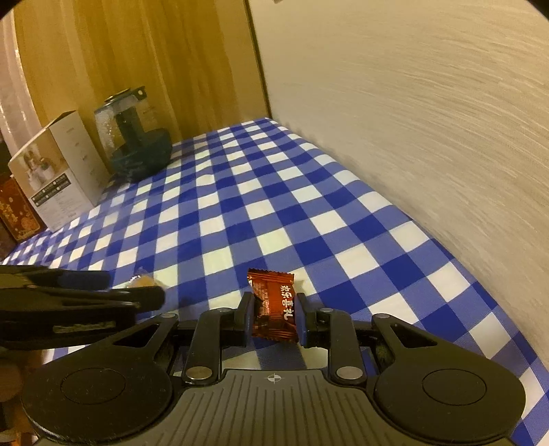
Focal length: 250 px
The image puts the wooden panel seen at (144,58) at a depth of 37 centimetres.
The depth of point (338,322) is 8 centimetres.
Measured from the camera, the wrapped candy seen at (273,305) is 13 centimetres away.
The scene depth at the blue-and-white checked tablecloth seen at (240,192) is 31 centimetres.
